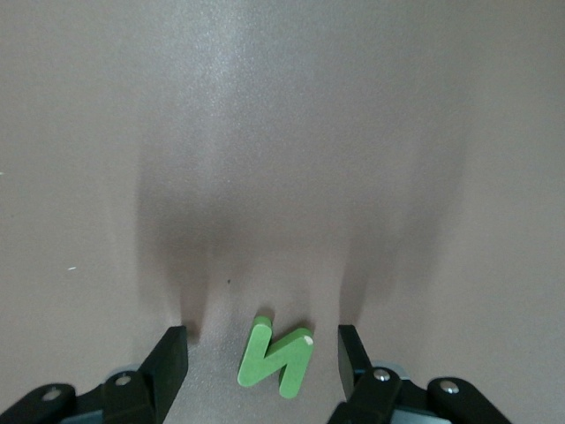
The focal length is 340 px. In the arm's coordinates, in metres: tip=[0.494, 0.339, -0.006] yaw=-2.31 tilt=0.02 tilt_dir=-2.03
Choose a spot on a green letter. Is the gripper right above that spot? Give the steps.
Green letter: pixel (277, 357)
Spot straight below the gripper: (261, 337)
Offset right in the picture ≈ 0.008 m
Offset up in the picture ≈ -0.005 m
Picture right, in the arm's axes = (cos(yaw), sin(yaw)) = (cos(-2.31), sin(-2.31)) = (-0.674, -0.739)
Picture up, in the arm's axes = (-sin(yaw), cos(yaw)) = (0.739, -0.674)
Move = offset right × picture right + offset up × picture up = 0.008 × (-0.674, -0.739) + (-0.005) × (0.739, -0.674) = (-0.009, -0.003) m
New position = tip + move = (0.494, 0.339) + (-0.009, -0.003) = (0.485, 0.336) m
Length of the move = √((-0.009)² + (-0.003)²) = 0.009 m
Lined up (within 0.02 m)? 0.009 < 0.02, so yes
